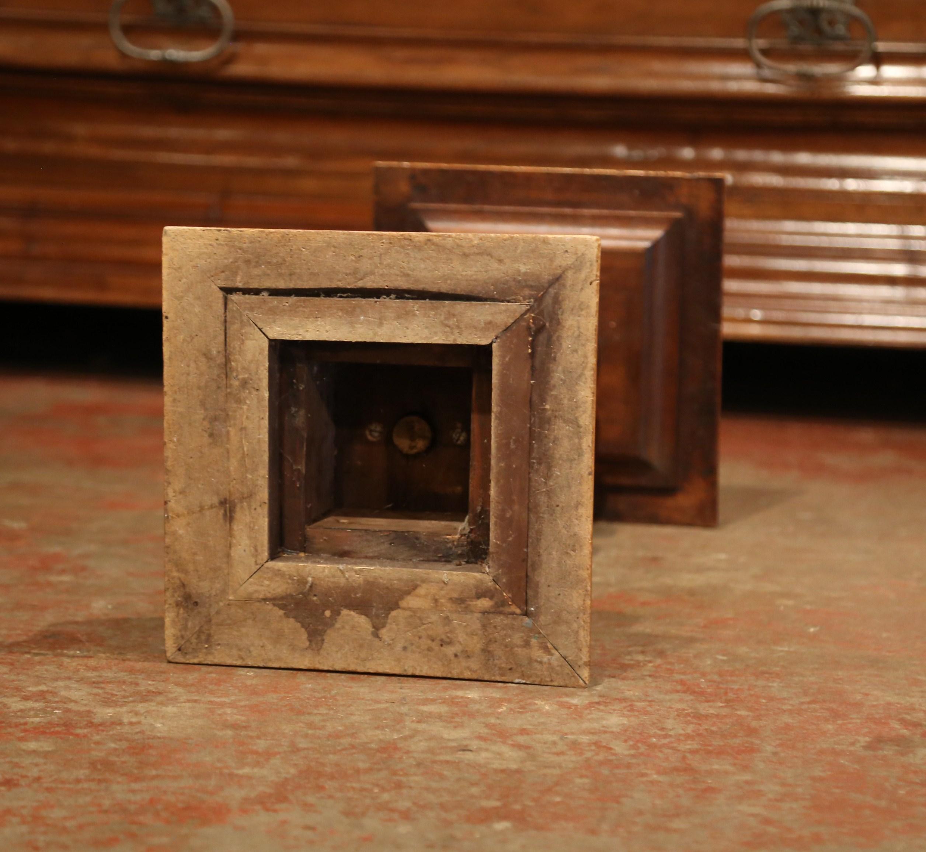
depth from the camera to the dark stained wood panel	114.2 cm.
